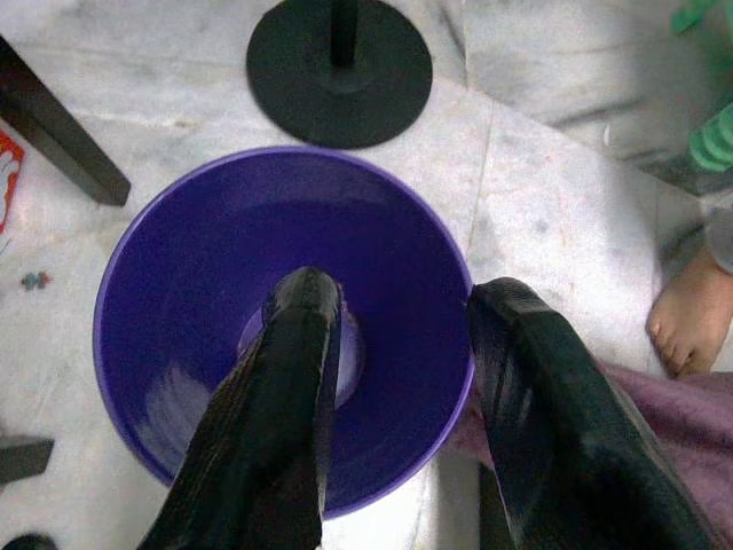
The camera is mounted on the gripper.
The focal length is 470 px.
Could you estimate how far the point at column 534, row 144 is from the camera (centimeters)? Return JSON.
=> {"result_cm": 73.6}
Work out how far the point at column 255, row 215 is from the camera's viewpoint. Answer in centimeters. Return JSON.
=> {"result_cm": 43.3}
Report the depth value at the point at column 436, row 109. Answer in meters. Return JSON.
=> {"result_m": 0.732}
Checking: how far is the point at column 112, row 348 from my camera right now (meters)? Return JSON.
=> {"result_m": 0.310}
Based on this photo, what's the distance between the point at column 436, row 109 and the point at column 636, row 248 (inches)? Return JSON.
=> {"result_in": 14.6}
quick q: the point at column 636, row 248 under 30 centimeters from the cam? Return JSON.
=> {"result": false}
